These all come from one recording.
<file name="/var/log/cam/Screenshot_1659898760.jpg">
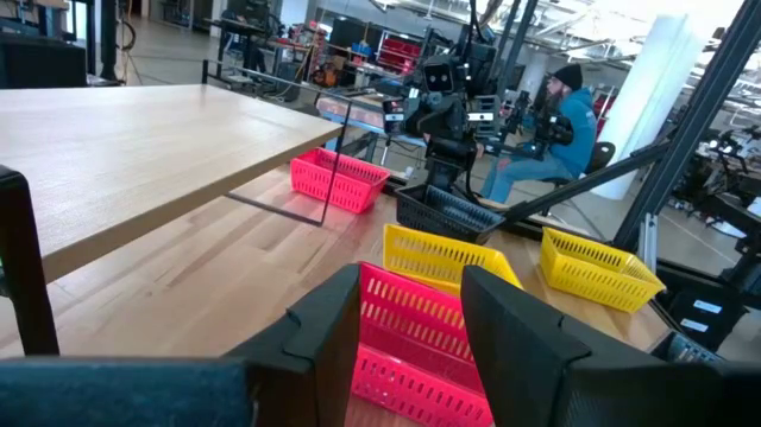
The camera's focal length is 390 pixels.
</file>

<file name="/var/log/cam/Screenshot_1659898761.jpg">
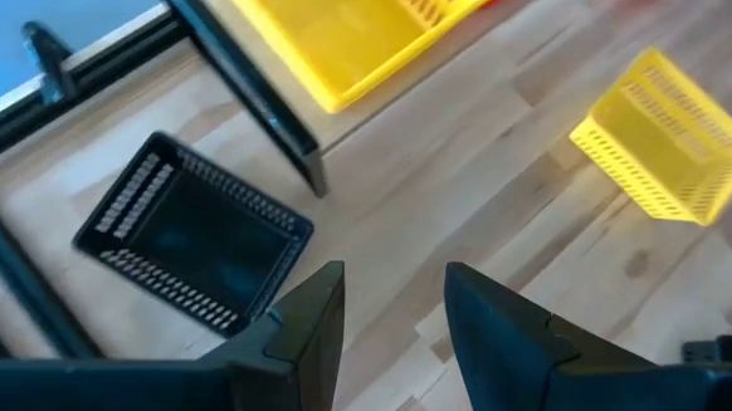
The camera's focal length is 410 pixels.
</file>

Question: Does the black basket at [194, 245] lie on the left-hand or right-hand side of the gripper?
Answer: Left

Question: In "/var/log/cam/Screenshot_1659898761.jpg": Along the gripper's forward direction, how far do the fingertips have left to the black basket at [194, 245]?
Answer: Approx. 24.1 centimetres

